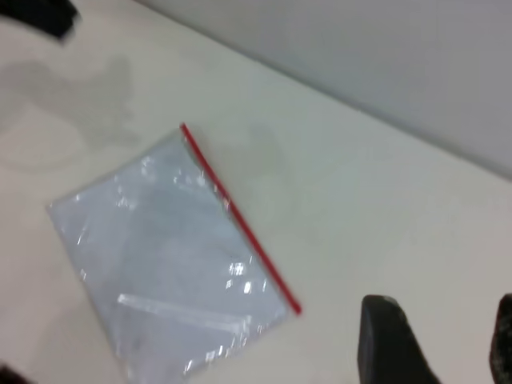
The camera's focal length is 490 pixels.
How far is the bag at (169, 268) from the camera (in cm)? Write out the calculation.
True span: about 30.7 cm
Edges: (112, 172), (221, 355)
Apparent span = sqrt((221 - 112)^2 + (355 - 172)^2) = 213 px
Distance from the camera = focal length * true span / apparent span = 490 * 30.7 / 213 = 70.6 cm
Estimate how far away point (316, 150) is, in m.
0.730
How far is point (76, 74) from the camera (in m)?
0.789
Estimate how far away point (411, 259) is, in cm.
66.5
